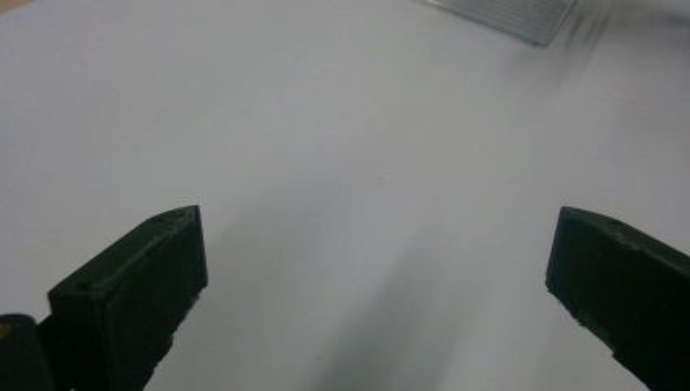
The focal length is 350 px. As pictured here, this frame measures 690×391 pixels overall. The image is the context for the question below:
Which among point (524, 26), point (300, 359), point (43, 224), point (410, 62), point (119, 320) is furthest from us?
point (524, 26)

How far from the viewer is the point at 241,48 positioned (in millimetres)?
278

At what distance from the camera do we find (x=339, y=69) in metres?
0.271

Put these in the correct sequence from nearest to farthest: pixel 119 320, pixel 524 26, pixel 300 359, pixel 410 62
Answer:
pixel 119 320 → pixel 300 359 → pixel 410 62 → pixel 524 26

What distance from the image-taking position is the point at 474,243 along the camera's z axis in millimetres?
195

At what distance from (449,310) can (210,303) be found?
117mm

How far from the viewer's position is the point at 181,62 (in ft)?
0.871

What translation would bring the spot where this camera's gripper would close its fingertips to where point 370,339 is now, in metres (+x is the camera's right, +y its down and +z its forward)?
(0.002, 0.060, 0.051)

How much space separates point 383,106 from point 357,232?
102 millimetres

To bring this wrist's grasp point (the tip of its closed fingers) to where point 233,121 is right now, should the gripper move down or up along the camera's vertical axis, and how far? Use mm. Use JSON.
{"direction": "up", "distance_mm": 57}

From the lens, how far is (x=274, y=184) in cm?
20.9

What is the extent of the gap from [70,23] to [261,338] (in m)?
0.302

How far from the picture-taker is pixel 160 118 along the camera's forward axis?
0.234 meters

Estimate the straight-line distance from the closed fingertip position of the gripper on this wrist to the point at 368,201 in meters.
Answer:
0.093

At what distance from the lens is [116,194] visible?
199 mm

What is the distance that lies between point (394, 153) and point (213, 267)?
0.127 m

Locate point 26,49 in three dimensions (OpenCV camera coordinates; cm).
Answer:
(-23.9, -11.0, 26.4)

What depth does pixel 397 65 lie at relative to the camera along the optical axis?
277mm

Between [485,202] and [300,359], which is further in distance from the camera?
[485,202]

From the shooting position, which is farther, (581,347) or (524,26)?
(524,26)

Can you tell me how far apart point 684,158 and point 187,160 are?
0.329m

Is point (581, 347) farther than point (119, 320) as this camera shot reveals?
Yes

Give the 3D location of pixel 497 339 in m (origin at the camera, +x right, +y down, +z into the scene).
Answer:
(0.072, 0.069, 0.167)

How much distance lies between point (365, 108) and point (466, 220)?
4.12 inches

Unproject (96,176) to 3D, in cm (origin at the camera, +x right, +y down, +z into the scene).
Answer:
(-14.6, -1.1, 20.5)

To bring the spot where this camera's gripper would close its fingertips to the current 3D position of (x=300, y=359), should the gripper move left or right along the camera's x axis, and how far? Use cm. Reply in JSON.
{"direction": "left", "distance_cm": 3.0}

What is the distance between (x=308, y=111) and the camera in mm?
244
